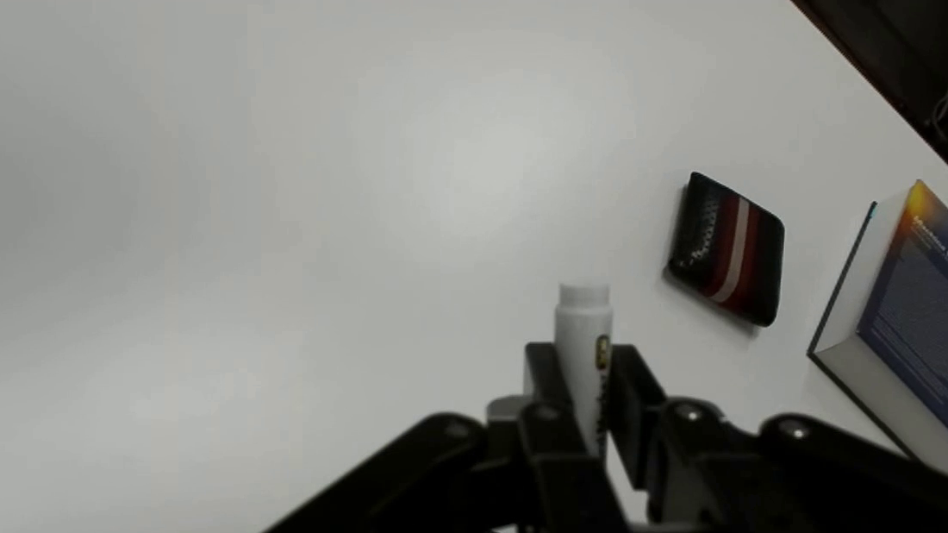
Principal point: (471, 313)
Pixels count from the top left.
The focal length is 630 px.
Q1. Express the location of the book relative to the camera as a 3D vector in m, with the axes being x right, y down, z forward.
A1. (0.374, 0.004, 0.513)

Q2. Determine the vector, in m, from the camera's origin to the wallet, with components along x right, y down, z forward.
A2. (0.190, -0.047, 0.470)

